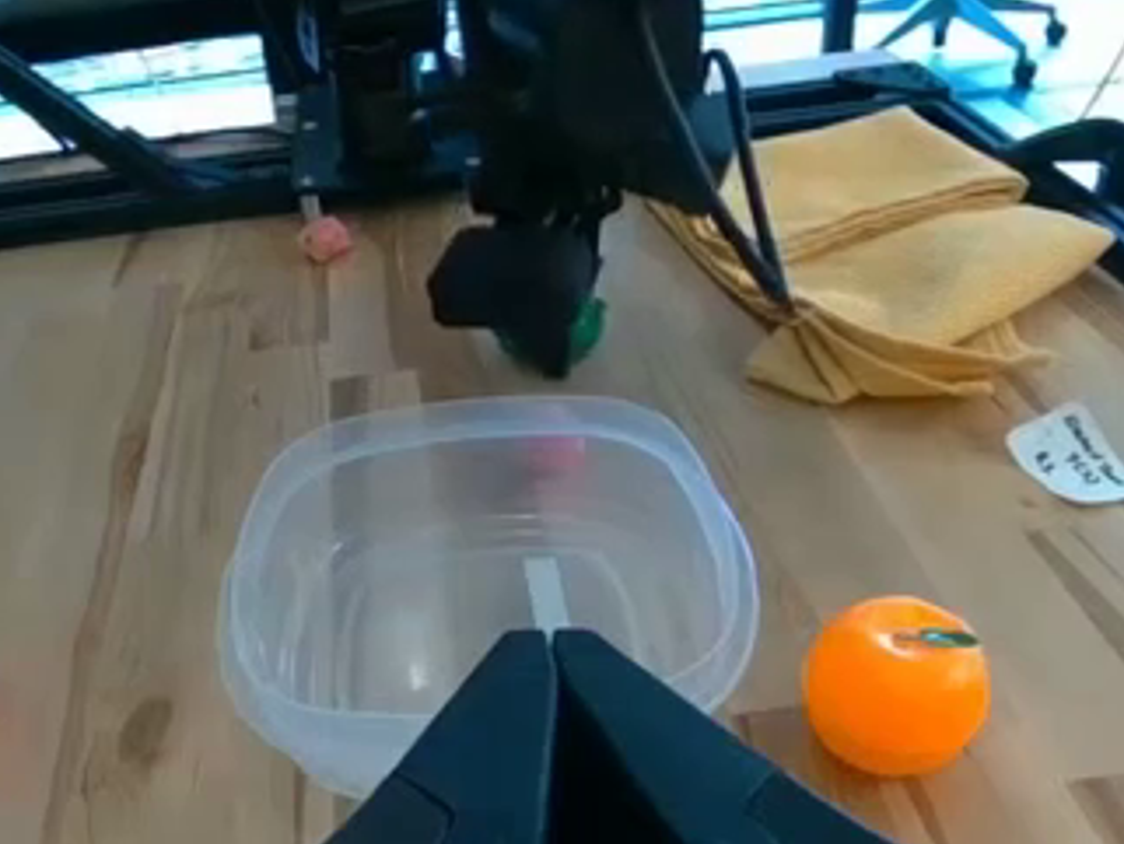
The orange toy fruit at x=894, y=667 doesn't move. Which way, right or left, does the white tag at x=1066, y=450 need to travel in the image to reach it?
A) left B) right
A) left
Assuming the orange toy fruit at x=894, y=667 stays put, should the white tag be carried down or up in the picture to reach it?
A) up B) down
B) down
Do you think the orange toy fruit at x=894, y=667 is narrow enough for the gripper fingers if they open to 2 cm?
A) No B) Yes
A) No
